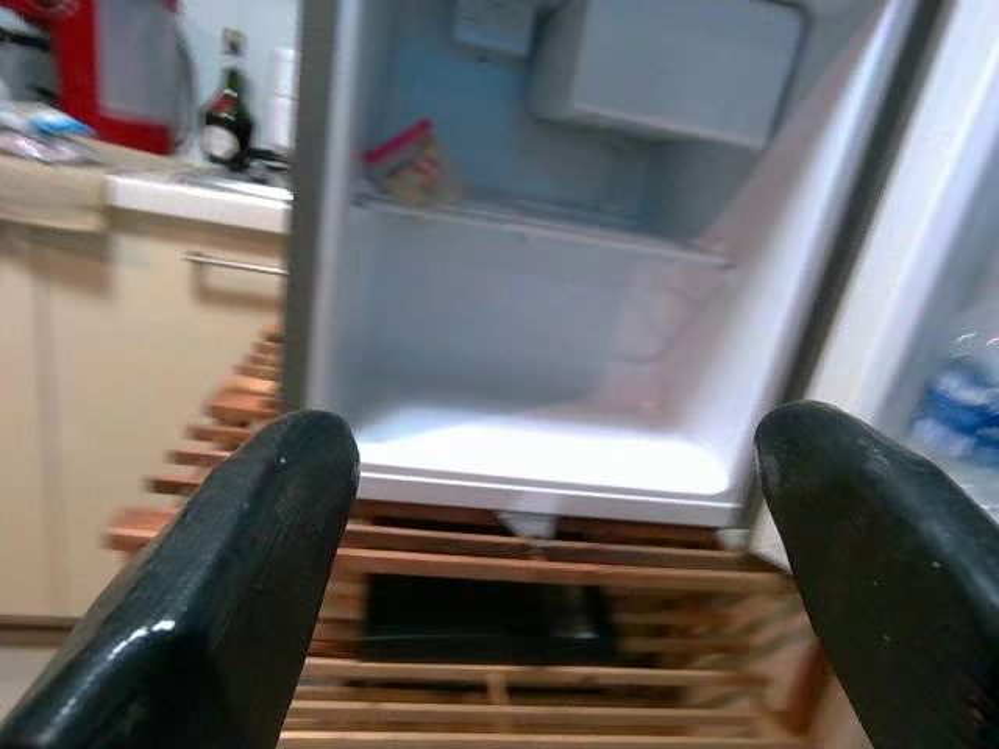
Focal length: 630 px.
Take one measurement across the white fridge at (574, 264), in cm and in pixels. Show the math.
True size ≈ 42.3 cm
Opposite edges: (291, 264), (987, 264)
Apparent size = 987 − 291 = 696 px
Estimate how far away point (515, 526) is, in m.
0.515
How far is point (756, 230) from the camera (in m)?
0.550
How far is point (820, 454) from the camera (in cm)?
8.4
